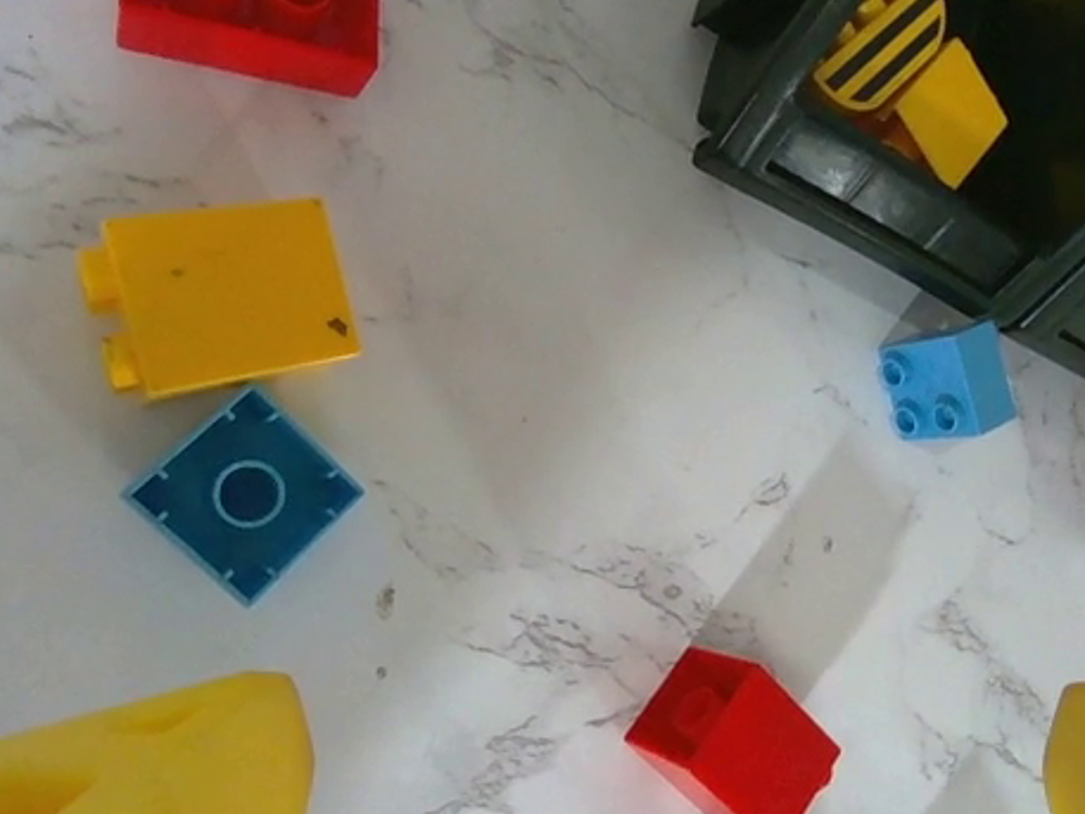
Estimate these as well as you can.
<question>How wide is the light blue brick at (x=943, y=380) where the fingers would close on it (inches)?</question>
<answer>1.4</answer>
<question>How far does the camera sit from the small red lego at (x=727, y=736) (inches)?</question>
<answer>8.9</answer>
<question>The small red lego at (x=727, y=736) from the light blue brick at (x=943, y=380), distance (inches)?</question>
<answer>5.0</answer>
